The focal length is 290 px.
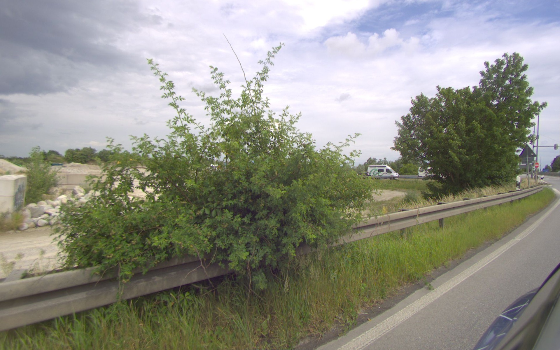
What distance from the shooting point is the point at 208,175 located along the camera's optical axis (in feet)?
9.70

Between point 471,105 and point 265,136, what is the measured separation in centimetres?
2050

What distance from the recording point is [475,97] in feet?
65.4

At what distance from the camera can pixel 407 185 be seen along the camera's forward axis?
43.9 m

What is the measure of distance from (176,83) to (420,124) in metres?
22.4

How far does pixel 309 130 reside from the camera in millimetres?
3604

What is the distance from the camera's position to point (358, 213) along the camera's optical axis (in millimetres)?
20642

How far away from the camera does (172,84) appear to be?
2810 millimetres

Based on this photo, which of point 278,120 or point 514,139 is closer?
point 278,120

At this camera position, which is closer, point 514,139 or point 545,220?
point 545,220

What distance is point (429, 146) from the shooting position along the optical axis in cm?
1891

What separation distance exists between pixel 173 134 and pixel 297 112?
4.52ft

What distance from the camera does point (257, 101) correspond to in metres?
3.31

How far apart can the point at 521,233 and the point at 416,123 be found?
15653mm

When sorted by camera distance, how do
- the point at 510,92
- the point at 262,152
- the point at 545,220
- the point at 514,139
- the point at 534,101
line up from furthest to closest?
1. the point at 514,139
2. the point at 510,92
3. the point at 534,101
4. the point at 545,220
5. the point at 262,152

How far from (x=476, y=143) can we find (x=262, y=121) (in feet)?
70.2

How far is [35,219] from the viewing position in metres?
15.0

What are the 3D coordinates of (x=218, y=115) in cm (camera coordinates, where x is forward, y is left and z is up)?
(337, 67, 63)

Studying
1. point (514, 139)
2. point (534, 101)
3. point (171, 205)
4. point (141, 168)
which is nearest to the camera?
point (141, 168)

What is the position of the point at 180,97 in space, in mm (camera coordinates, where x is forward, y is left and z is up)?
(2671, 887, 659)

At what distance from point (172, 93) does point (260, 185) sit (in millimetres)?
1257

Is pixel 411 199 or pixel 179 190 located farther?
pixel 411 199

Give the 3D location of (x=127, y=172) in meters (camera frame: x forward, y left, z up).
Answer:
(2.62, 1.35, -0.01)
